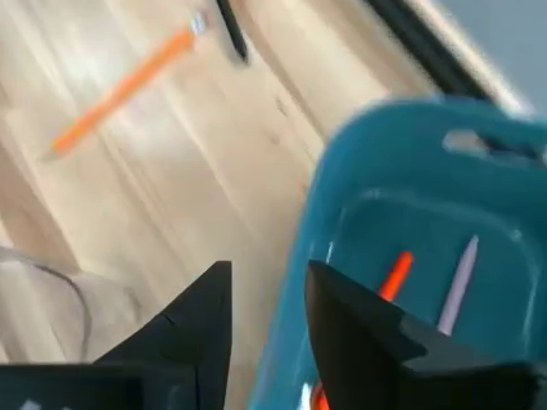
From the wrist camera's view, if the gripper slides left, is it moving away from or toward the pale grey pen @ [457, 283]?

away from

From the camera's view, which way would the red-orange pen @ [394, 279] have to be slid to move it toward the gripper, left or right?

left

